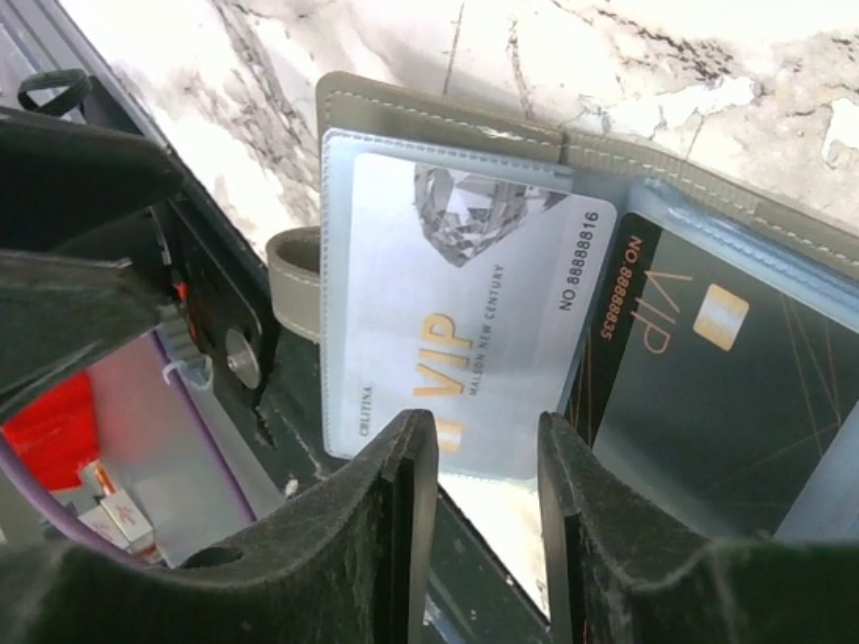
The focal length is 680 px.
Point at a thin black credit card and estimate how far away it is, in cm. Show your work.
Location: (723, 375)
Endpoints: (587, 327), (821, 455)
Apparent span = √((821 - 587)² + (455 - 327)²) = 267 px
Physical span ≈ 5.3 cm
Depth = focal length × physical span / apparent span = 680 × 5.3 / 267 = 13.5 cm
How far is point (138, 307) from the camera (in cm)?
12.8
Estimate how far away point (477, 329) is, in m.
0.15
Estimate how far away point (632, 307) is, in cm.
13.8
